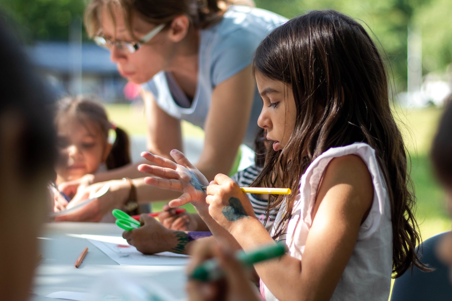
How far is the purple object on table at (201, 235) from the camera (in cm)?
234.7
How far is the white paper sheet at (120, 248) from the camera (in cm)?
232.2
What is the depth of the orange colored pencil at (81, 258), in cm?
227.3
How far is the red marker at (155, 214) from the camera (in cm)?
245.5
